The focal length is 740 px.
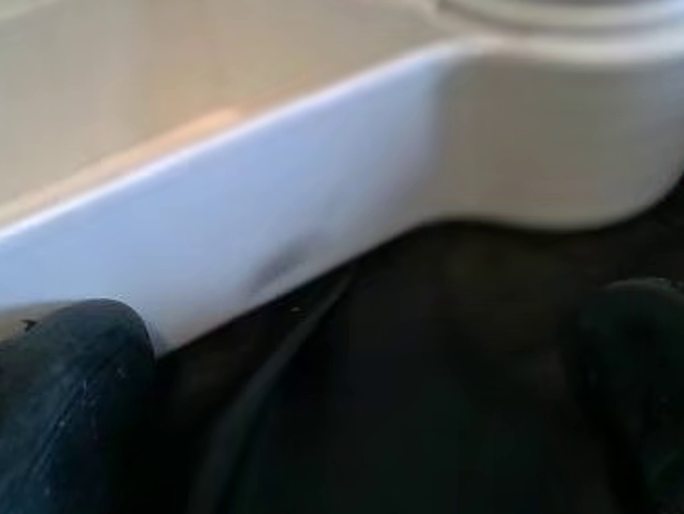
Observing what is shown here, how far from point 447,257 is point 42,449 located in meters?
0.066

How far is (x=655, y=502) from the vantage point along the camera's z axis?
0.264 ft

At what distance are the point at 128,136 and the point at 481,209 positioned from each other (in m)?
0.067

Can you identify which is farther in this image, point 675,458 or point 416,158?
point 416,158

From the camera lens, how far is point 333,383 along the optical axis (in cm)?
9.8

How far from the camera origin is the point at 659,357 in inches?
3.17

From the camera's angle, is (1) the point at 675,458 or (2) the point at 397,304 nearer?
(1) the point at 675,458

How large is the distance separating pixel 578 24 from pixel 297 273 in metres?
0.050

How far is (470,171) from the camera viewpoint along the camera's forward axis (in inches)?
4.51

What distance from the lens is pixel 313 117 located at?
90 millimetres

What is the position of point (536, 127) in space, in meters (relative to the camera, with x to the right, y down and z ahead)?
(0.027, -0.018, 0.104)

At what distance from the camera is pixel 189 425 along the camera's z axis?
0.094m

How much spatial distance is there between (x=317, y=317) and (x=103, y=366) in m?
0.036

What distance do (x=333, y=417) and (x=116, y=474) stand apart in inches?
1.13

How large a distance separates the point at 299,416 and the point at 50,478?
3.7cm

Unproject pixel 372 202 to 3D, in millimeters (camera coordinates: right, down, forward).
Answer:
(4, -8, 111)

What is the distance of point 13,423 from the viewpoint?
6.5cm

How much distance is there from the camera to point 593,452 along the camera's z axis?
9.5 centimetres

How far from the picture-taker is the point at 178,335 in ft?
0.329

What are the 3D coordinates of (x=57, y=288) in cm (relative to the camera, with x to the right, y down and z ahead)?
(-3.5, 0.4, 8.8)

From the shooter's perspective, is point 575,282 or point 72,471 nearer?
point 72,471
